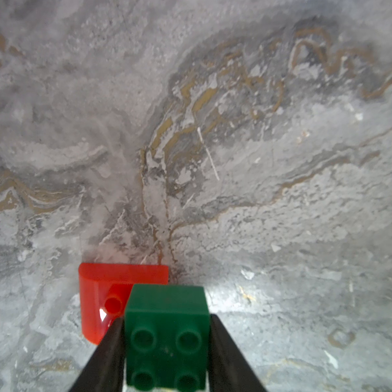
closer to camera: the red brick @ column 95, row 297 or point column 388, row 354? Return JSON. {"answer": "red brick @ column 95, row 297"}
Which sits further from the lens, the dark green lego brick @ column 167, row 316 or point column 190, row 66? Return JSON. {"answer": "point column 190, row 66"}
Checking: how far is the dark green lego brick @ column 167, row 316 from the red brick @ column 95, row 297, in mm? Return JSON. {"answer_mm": 42}
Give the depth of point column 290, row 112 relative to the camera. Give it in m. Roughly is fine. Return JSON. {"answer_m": 0.11}
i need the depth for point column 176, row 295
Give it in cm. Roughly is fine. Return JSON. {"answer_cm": 9}
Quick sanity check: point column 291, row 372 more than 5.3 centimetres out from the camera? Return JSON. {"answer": true}
